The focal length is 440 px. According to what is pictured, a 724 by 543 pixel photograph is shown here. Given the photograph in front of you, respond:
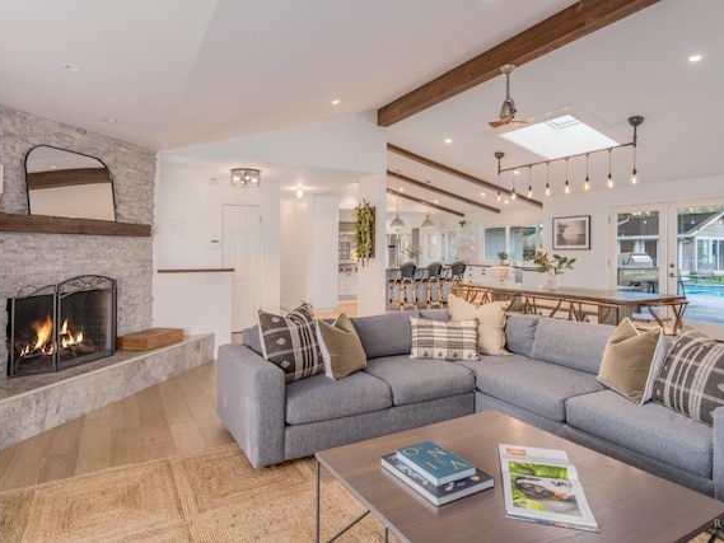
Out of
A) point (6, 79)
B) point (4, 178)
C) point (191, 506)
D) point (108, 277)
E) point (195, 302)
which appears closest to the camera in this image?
point (191, 506)

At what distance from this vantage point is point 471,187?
9.52 metres

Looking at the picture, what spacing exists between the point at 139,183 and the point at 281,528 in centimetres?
389

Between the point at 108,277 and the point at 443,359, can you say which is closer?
the point at 443,359

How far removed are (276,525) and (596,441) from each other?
5.69 ft

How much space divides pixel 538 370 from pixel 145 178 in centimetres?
427

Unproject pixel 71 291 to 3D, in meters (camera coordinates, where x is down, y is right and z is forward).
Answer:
(0.18, -2.57, 3.79)

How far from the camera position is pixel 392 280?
28.3 ft

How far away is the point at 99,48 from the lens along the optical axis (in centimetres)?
237

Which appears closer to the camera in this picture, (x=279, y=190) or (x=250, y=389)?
(x=250, y=389)

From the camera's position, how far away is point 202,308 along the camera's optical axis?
5381 millimetres

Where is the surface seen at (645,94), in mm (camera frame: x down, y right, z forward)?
(-1871, 2996, 4695)

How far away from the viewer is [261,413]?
246 cm

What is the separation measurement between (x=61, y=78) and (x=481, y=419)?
10.6 ft

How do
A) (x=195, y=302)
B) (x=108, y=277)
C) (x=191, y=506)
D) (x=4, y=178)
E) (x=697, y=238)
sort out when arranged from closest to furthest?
(x=191, y=506) < (x=4, y=178) < (x=108, y=277) < (x=195, y=302) < (x=697, y=238)

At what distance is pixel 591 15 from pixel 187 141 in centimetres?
384

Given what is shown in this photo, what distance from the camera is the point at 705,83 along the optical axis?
4.35 metres

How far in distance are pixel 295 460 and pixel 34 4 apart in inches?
106

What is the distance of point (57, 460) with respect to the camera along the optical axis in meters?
2.63

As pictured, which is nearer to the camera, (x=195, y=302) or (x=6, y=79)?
(x=6, y=79)

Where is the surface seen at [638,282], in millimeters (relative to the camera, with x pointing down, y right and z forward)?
(191, 4608, 7418)

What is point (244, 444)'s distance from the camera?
8.50 feet

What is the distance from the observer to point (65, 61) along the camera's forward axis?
249 cm
